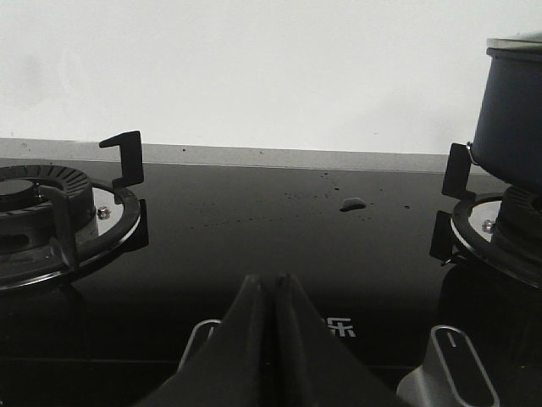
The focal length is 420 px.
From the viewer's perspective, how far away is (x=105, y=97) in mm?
547

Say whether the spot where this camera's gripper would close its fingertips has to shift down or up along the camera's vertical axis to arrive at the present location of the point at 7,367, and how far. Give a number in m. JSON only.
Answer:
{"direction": "down", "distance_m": 0.056}

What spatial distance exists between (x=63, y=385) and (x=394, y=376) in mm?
160

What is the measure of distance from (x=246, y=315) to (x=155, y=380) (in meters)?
0.141

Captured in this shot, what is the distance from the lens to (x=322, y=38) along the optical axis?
1.701ft

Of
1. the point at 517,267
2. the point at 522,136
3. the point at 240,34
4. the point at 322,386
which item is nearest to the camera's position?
the point at 322,386

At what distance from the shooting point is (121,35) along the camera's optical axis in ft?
1.686

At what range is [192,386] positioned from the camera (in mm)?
65

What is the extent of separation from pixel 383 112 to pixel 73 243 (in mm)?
413

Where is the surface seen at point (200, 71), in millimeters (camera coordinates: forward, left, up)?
(531, 90, 146)

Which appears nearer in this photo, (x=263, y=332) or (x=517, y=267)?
(x=263, y=332)

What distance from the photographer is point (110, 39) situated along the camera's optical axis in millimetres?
516

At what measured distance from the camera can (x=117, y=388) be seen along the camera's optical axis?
0.198m

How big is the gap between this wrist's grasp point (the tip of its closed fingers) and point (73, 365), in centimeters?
14.8

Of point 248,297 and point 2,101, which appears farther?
point 2,101

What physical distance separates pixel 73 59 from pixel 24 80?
0.073 metres

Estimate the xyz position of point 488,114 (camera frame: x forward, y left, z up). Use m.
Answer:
(0.306, -0.157, 0.052)

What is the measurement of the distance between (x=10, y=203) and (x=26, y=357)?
141 mm

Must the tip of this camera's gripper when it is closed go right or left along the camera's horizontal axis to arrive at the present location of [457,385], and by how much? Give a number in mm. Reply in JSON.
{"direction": "right", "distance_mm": 71}

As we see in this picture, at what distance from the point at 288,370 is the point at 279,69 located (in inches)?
19.24

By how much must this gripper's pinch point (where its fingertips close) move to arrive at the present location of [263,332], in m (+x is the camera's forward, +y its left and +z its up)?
(-0.023, 0.001, 0.001)

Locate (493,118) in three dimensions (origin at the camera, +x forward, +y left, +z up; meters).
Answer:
(0.299, -0.157, 0.048)

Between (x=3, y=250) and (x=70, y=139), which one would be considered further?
(x=70, y=139)

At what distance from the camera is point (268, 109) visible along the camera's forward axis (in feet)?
1.812

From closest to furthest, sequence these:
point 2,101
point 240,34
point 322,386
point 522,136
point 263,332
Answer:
point 322,386, point 263,332, point 522,136, point 240,34, point 2,101

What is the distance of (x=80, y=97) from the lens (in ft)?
1.795

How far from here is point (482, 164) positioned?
0.313m
